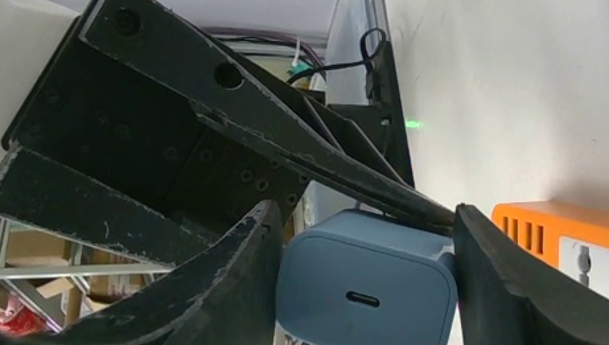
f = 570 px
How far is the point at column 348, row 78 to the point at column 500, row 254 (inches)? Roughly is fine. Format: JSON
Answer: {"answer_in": 25}
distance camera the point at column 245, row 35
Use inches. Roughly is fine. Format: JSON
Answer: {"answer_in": 35}
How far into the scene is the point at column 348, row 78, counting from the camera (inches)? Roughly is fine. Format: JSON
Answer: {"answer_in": 28}
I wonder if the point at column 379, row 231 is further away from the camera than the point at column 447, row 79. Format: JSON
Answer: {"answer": false}
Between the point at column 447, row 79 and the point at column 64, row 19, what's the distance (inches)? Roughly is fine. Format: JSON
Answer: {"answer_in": 12}
